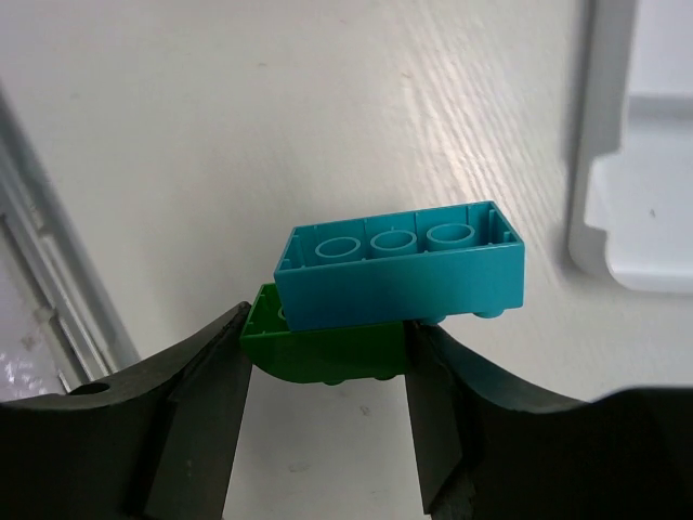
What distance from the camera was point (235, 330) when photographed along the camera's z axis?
12.3 centimetres

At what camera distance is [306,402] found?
0.774 feet

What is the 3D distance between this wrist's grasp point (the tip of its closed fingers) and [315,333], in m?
0.033

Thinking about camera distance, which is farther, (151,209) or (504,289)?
(151,209)

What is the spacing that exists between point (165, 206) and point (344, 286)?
0.157 metres

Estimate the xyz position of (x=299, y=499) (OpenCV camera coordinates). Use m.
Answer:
(-0.028, 0.136, 0.245)

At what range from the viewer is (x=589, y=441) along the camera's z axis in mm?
41

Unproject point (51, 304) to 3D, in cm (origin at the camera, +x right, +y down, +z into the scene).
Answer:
(-17.0, 2.2, 24.1)

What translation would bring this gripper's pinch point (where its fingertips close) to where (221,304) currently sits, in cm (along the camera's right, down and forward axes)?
(-6.2, 0.5, 8.3)

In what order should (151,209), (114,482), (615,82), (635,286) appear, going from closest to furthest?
1. (114,482)
2. (615,82)
3. (635,286)
4. (151,209)

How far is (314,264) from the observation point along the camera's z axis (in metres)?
0.132

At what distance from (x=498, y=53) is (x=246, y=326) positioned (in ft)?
0.579

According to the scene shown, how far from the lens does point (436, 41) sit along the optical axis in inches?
8.07

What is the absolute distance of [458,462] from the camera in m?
0.075

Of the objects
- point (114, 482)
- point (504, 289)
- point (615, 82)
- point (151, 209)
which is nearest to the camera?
point (114, 482)

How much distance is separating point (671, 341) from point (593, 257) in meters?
0.072

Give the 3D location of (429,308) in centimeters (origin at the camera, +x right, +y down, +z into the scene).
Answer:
(2.2, 1.1, 11.1)

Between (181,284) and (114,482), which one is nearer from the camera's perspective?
(114,482)

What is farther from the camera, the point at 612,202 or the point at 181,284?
the point at 181,284

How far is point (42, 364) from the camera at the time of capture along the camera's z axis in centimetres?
24.2

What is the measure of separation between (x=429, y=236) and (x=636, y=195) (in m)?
0.152

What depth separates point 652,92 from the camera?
0.651 feet

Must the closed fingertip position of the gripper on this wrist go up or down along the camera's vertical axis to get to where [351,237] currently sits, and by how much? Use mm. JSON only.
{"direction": "up", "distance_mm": 25}

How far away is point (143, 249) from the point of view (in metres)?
0.232

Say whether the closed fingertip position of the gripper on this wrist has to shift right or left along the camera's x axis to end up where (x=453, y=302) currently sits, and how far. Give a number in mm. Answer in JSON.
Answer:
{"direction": "right", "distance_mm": 34}

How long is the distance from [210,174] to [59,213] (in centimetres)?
9.1

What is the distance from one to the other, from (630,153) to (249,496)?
0.904ft
